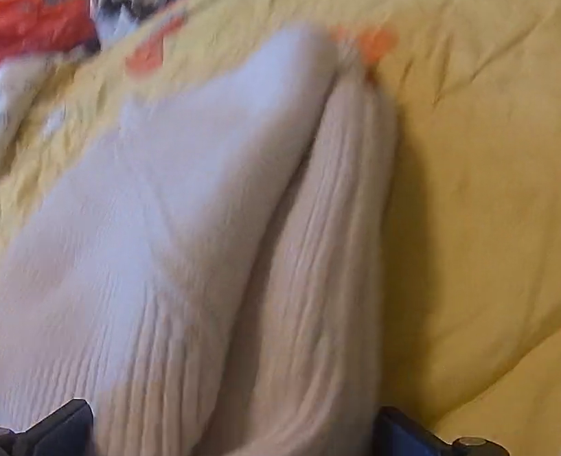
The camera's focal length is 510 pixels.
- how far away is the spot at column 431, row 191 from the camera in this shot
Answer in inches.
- Looks like 7.7 inches.
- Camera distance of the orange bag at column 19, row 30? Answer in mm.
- That's 885 millimeters.
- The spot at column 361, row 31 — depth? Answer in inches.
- That's 12.0 inches.
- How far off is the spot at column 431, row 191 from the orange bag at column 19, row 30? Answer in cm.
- That's roughly 98.1 centimeters.
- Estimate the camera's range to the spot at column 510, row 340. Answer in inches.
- 5.6 inches or so.
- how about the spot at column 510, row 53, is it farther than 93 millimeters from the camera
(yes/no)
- yes
